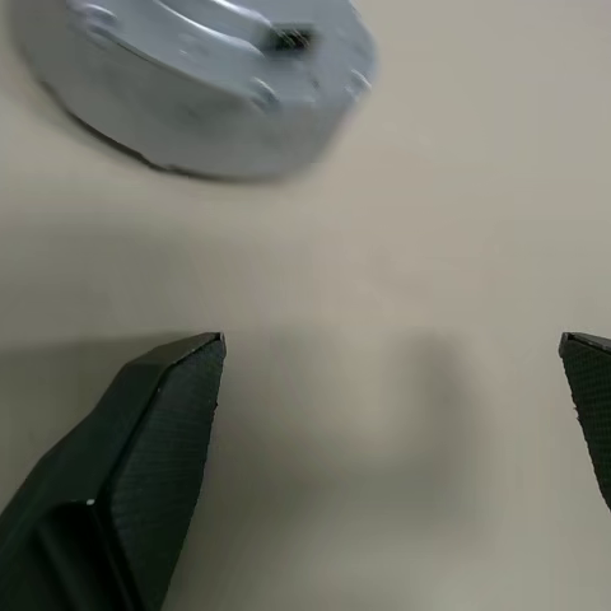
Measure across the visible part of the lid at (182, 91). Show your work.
True span ≈ 7.3 cm
Endpoints: (49, 91), (368, 91)
Apparent span = 368 - 49 = 319 px
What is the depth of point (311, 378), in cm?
11.3
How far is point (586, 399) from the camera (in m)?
0.093
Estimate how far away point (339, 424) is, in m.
0.110
